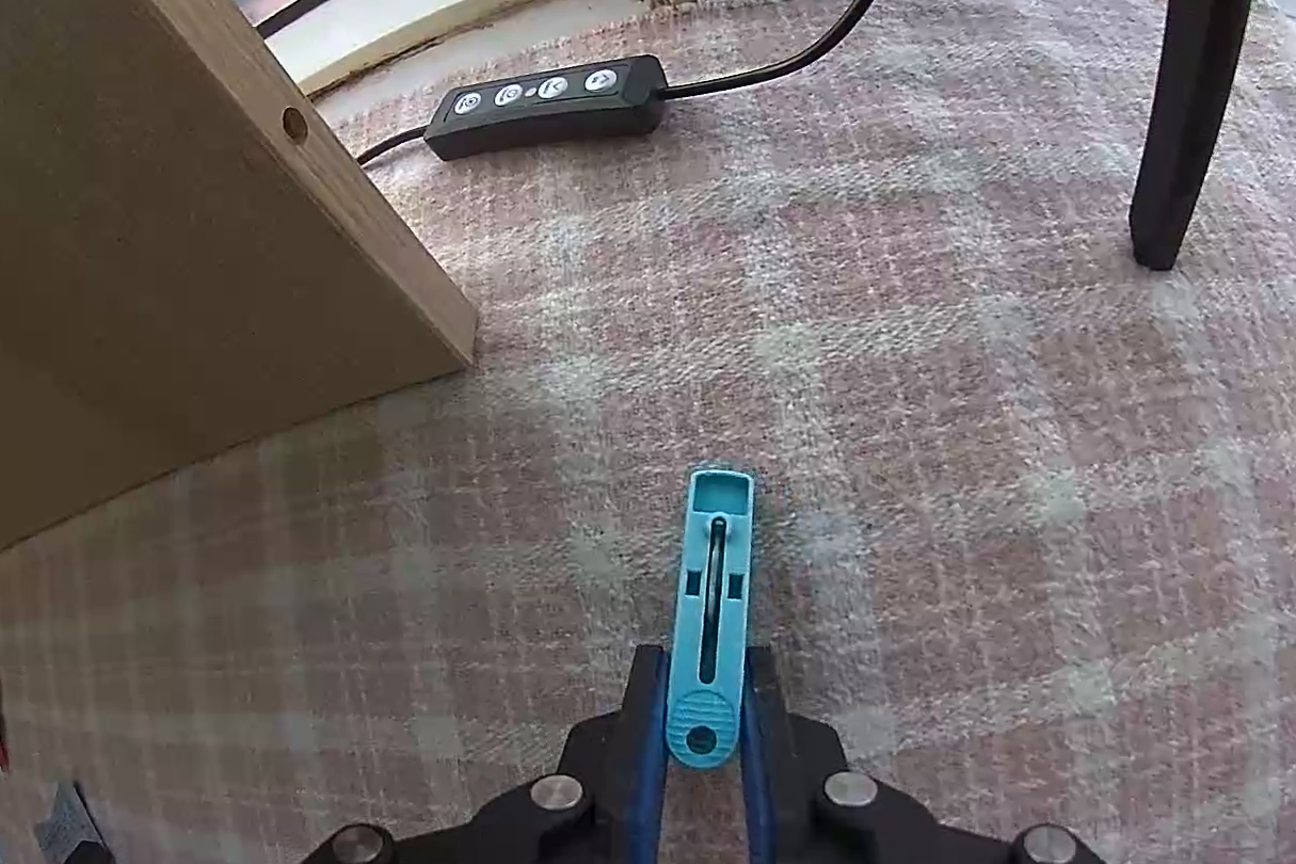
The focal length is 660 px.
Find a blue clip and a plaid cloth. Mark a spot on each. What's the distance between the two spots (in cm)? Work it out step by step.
Blue clip: pixel (709, 633), depth ≈ 11.8 cm
Plaid cloth: pixel (1130, 556), depth ≈ 11.7 cm
Gap across the image ≈ 8.9 cm
Depth gap = 11.8 − 11.7 = 0.1 cm
Total distance = √(gap across the image² + depth gap²) = √(8.9² + 0.1²) = 8.9 cm
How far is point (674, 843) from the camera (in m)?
0.12
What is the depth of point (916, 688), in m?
0.12
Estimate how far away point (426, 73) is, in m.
0.17
